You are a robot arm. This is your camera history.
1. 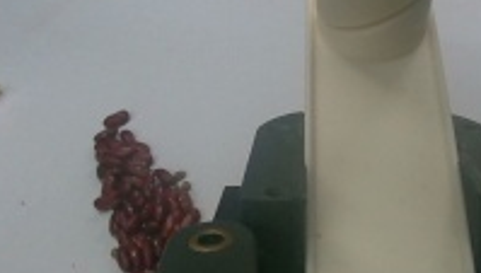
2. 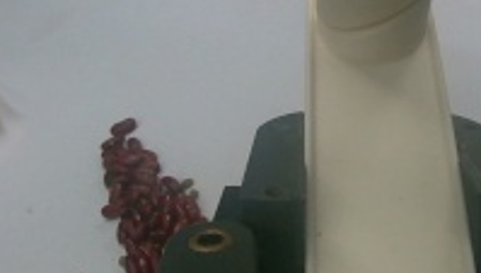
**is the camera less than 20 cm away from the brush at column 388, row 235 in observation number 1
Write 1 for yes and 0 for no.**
1

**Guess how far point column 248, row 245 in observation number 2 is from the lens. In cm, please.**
About 7.3 cm from the camera.

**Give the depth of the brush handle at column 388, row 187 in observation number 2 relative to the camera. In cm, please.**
That's 8.3 cm.

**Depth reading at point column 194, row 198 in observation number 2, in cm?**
Roughly 28.5 cm from the viewpoint.

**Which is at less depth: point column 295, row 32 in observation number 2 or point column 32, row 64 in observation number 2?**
Point column 295, row 32 in observation number 2, by the look of it.

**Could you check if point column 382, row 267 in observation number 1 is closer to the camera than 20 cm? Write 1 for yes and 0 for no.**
1

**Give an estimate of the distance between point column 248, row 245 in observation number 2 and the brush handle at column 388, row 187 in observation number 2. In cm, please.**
2.6 cm or so.

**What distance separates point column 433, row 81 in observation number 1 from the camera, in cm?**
9.3 cm.

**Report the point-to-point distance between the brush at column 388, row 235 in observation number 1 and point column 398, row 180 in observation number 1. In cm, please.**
It's about 1.0 cm.

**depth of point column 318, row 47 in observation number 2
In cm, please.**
10.1 cm, roughly.

